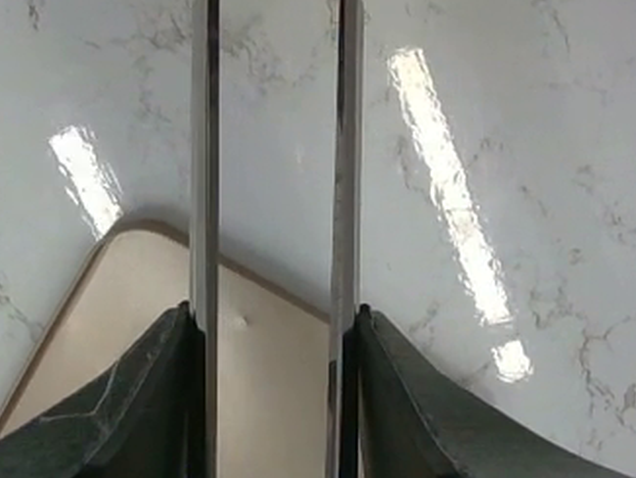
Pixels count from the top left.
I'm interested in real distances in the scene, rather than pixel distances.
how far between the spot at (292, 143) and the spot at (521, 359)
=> Straight line: 13.0 centimeters.
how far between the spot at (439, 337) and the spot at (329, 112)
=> Straight line: 10.4 centimeters.
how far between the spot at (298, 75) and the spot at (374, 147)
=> Straight line: 4.0 centimeters.
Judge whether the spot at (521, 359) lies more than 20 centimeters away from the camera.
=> yes
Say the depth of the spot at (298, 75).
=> I'd estimate 28.3 centimeters.
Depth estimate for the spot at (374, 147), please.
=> Around 29.1 centimeters.
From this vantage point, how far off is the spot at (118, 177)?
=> It's about 29.7 centimeters away.
